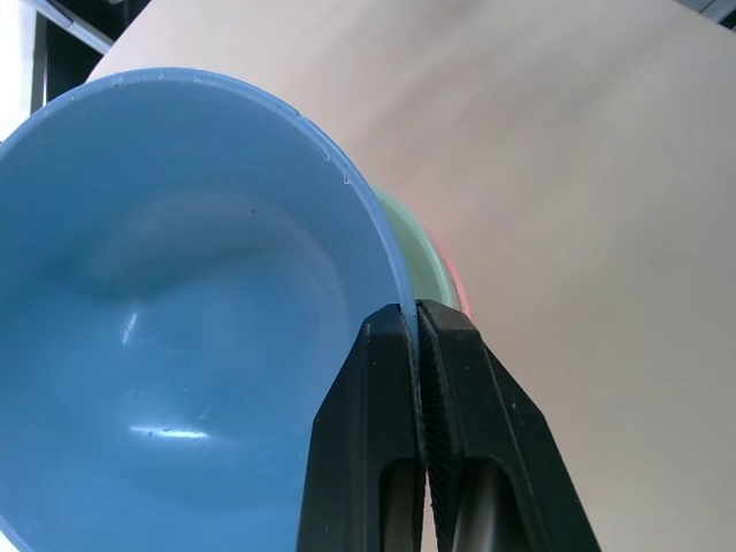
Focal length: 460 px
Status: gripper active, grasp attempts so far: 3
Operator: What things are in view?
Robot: Blue bowl, green and pink rims, black gripper, pale surface
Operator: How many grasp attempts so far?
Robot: 3 attempts
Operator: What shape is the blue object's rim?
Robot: The blue object's rim is round.
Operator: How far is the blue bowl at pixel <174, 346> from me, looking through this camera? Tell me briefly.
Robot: The z-distance from the camera to the blue bowl at pixel <174, 346> is 0.150 m.
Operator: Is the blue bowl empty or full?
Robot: Empty
